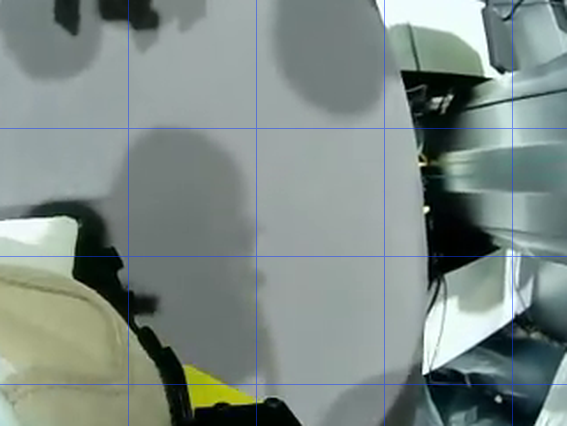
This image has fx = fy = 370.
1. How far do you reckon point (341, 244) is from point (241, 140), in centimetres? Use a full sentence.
The actual distance between point (341, 244) and point (241, 140) is close to 13.6 centimeters.
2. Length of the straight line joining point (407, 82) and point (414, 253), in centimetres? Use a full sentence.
From point (407, 82) to point (414, 253) it is 47.3 centimeters.
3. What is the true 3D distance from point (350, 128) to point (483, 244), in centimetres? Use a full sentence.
The estimated distance from point (483, 244) to point (350, 128) is 63.1 centimeters.
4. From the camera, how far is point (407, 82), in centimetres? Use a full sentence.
From the viewpoint of this photo, point (407, 82) is 73.0 centimeters away.
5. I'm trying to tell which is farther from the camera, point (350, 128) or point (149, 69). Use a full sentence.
Of point (350, 128) and point (149, 69), the one with the larger depth is point (350, 128).
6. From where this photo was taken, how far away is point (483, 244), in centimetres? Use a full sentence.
The range from the camera to point (483, 244) is 80.3 centimeters.
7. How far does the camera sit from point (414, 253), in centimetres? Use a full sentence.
From the lens, point (414, 253) is about 39.7 centimeters away.
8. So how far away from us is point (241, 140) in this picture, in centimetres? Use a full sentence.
The estimated depth of point (241, 140) from the camera is 31.1 centimeters.
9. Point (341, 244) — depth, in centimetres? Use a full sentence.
In camera coordinates, point (341, 244) has a depth of 35.6 centimeters.
